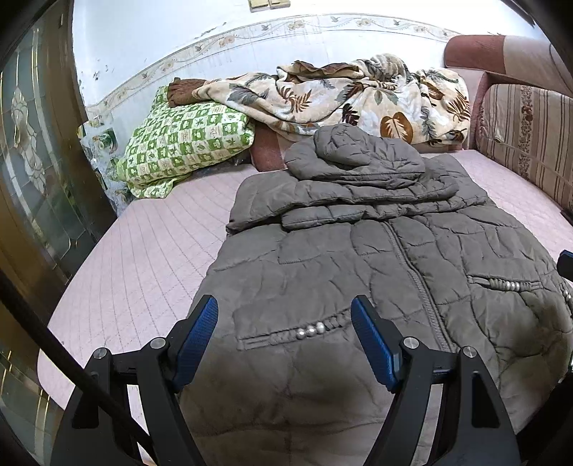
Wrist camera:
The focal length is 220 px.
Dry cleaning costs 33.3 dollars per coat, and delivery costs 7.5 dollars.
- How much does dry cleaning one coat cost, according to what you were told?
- 33.3 dollars
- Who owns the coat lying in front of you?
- I can't tell who owns it from a photo.
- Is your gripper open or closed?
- Open
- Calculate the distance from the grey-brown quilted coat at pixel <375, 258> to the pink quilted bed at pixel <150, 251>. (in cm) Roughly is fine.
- 43cm.
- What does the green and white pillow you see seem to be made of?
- Fabric
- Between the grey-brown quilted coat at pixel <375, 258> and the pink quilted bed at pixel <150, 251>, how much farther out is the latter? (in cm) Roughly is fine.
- 17cm.
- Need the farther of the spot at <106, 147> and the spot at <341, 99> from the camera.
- The spot at <106, 147>.
